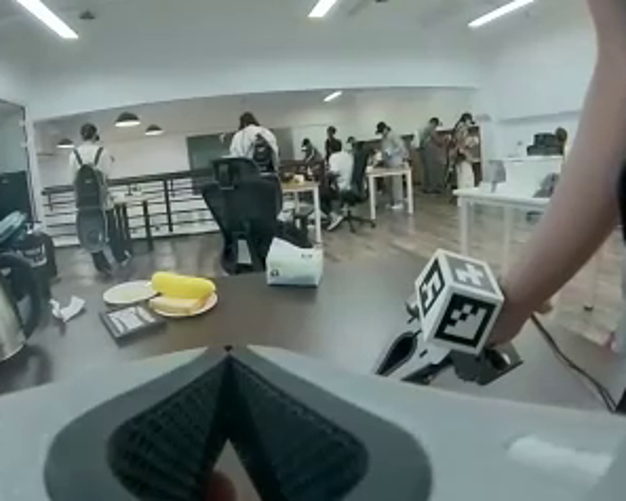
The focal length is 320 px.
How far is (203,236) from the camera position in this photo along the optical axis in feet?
15.349

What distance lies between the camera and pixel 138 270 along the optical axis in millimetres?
3221

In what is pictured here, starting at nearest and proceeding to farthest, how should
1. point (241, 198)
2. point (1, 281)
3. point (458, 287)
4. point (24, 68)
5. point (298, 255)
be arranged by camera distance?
point (458, 287), point (1, 281), point (298, 255), point (241, 198), point (24, 68)

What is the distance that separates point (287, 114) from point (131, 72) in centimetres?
265.5

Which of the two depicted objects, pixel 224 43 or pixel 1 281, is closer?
pixel 1 281

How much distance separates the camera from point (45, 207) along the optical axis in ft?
13.261

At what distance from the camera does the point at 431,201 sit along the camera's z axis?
612.4cm

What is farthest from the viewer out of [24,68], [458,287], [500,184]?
[24,68]

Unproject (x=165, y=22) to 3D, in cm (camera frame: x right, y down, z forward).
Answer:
(-206.8, -339.6, 361.1)

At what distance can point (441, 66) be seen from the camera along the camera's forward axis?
5141mm

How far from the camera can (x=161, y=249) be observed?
403.6 centimetres

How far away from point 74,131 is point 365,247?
522.9 cm

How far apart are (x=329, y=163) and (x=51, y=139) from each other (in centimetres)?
487.2

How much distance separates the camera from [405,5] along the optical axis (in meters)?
4.284

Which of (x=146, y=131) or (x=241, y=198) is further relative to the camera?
(x=146, y=131)

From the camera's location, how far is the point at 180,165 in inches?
195.52

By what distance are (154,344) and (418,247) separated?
3.372 metres

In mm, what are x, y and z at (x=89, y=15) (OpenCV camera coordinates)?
(-2222, -2416, 2187)

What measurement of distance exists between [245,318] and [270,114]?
501.2cm

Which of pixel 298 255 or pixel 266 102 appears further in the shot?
pixel 266 102

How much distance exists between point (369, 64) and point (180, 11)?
10.383ft

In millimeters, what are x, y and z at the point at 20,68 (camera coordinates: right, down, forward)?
(-4146, -2554, 2855)

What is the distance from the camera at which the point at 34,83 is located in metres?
3.224
